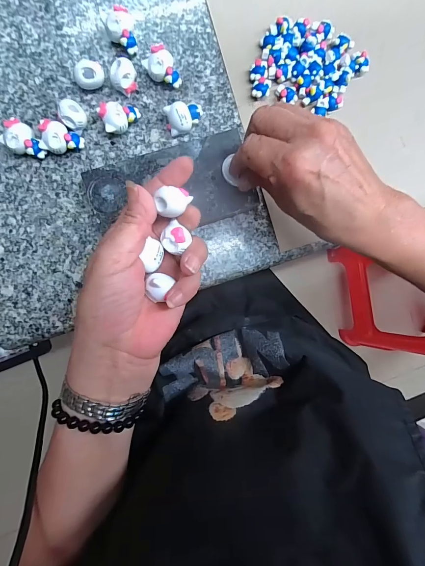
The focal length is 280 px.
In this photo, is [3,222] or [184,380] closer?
[3,222]

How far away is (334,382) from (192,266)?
14.2 centimetres

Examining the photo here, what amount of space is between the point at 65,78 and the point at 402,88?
349mm

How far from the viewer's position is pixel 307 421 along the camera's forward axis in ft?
0.67

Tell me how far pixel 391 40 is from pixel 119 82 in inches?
11.70

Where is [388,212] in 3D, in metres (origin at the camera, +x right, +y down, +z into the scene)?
(0.126, -0.050, 0.203)

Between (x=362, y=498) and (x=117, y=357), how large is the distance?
0.542 feet

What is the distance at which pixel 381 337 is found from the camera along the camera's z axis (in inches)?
34.22

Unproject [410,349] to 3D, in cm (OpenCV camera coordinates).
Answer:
(54.6, 18.4, 78.8)

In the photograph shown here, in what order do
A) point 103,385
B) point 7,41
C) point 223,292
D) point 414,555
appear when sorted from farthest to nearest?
point 223,292
point 7,41
point 103,385
point 414,555

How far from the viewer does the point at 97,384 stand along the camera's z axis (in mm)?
197

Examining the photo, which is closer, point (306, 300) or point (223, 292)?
point (223, 292)

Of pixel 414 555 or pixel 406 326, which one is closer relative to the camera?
pixel 414 555

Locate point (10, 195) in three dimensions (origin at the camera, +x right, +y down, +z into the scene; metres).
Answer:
(-0.184, -0.080, 0.260)

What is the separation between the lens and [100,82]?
259 millimetres

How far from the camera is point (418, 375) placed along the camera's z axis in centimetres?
103.5

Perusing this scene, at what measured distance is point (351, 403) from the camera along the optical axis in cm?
20.2

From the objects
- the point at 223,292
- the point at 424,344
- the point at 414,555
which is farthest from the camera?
the point at 424,344

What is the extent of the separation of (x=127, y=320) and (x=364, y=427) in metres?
0.17

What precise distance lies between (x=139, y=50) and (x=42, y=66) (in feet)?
0.29

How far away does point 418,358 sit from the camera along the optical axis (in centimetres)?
102.2

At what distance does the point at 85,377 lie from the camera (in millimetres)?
195

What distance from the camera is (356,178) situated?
19.1 cm
